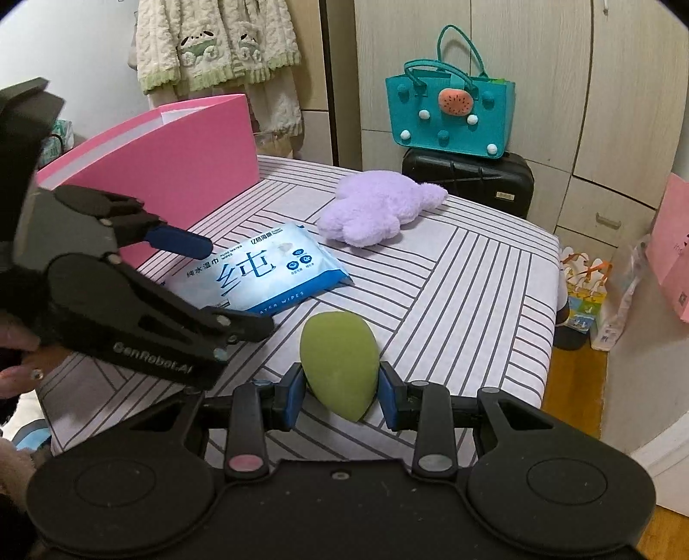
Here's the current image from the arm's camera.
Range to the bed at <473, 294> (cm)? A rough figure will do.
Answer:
20 centimeters.
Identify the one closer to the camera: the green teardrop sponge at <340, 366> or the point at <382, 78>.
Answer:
The green teardrop sponge at <340, 366> is nearer.
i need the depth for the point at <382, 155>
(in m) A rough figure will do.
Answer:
Its depth is about 0.98 meters.
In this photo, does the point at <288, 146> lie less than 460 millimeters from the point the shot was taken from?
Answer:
no
